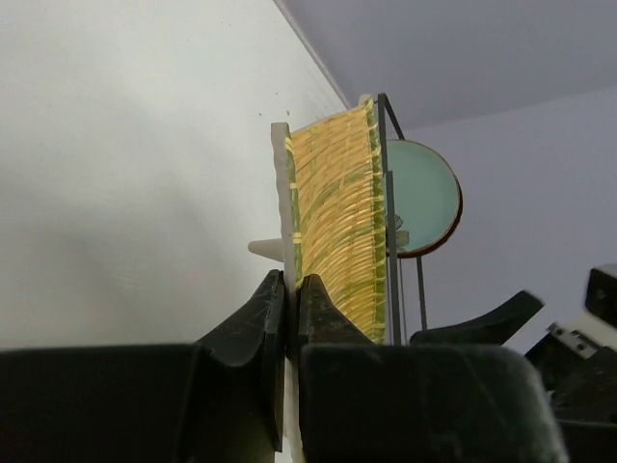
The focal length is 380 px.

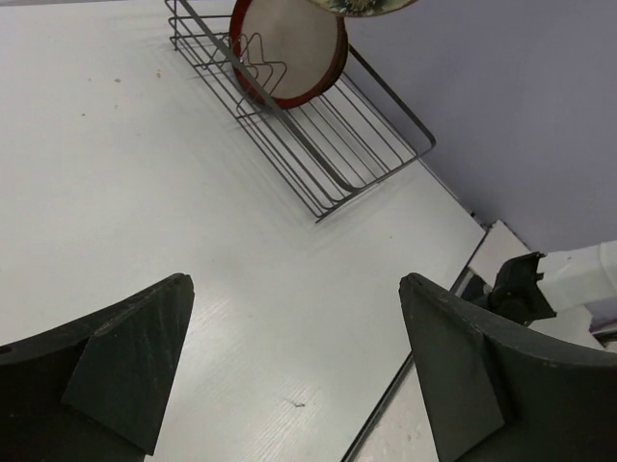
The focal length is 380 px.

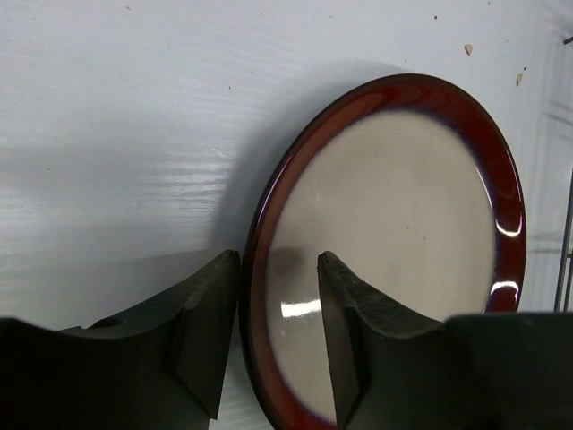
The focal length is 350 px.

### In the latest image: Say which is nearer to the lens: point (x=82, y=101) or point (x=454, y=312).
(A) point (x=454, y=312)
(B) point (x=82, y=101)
(B) point (x=82, y=101)

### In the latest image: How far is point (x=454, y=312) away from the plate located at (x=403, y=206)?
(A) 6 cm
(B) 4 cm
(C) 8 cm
(C) 8 cm

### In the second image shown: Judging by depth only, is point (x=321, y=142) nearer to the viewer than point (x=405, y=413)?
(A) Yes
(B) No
(B) No

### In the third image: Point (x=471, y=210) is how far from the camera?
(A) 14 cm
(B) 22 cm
(B) 22 cm

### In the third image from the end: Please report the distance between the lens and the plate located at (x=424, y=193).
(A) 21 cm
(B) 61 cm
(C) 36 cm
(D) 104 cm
(B) 61 cm

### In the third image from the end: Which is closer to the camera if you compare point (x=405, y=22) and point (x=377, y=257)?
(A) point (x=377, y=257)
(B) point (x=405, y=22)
(A) point (x=377, y=257)

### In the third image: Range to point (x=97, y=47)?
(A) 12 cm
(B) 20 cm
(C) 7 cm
(A) 12 cm

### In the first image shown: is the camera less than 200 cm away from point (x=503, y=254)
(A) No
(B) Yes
(B) Yes

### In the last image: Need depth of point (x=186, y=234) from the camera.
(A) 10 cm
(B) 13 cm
(B) 13 cm

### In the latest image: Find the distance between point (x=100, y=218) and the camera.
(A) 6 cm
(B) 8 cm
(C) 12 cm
(C) 12 cm

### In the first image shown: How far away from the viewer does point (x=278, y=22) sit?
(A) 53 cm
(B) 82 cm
(A) 53 cm

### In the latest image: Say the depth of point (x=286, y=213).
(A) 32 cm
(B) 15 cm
(B) 15 cm

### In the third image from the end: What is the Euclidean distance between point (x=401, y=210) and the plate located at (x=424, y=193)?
5 cm

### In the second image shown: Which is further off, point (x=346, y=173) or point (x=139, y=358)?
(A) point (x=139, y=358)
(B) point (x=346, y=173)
(B) point (x=346, y=173)

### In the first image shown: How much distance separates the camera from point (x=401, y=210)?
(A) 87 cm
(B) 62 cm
(B) 62 cm

